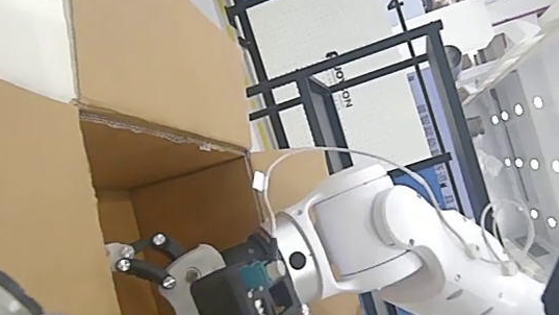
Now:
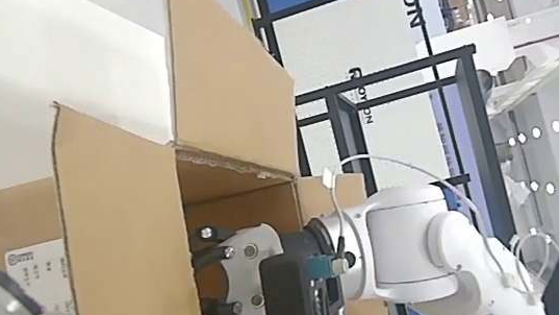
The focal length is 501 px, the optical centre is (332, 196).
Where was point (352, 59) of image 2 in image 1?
[328, 43]
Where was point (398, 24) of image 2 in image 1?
[373, 6]
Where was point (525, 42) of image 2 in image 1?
[503, 19]
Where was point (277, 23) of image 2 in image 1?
[251, 10]
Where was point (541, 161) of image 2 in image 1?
[525, 137]
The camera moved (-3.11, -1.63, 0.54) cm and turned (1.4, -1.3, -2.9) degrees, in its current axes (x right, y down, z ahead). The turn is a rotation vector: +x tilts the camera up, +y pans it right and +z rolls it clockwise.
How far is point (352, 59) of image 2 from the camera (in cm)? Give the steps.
Match in image 1: (328, 43)
Lens distortion: small
Corrected for the turn = (328, 43) rotated by (-1.4, 1.3, 2.9) degrees = (347, 57)
Shift in x = 347 - 352 = -5 px, too small to triangulate
Estimated depth ≈ 332.7 cm
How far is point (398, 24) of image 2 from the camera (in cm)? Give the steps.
Match in image 1: (373, 6)
Lens distortion: small
Corrected for the turn = (373, 6) rotated by (-1.4, 1.3, 2.9) degrees = (393, 22)
Shift in x = 393 - 398 = -5 px, too small to triangulate
Estimated depth ≈ 327.4 cm
